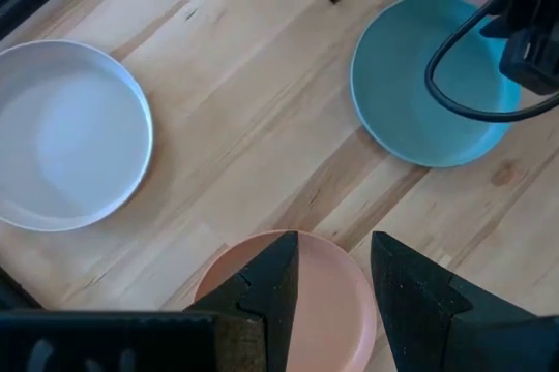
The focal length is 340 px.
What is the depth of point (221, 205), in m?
0.350
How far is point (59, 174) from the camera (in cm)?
33.6
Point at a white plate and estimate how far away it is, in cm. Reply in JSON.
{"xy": [63, 119], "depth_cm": 33.9}
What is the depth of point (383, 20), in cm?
35.7
